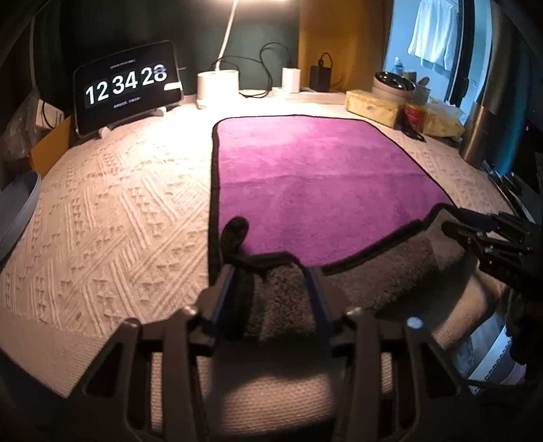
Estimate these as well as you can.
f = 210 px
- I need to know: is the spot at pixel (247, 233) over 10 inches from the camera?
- No
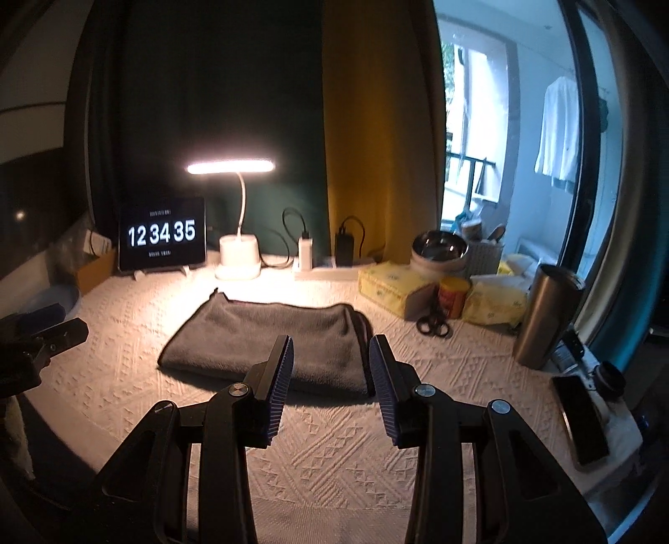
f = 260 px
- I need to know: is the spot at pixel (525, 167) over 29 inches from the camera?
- Yes
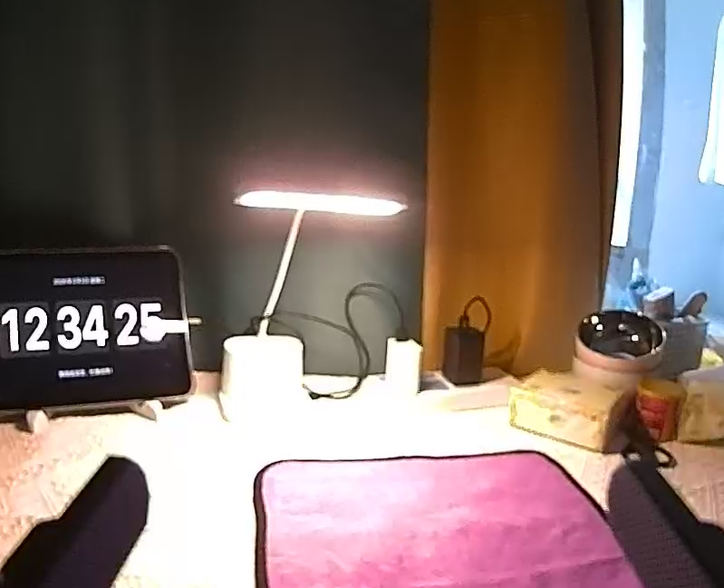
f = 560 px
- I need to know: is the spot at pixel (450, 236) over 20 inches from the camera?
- Yes
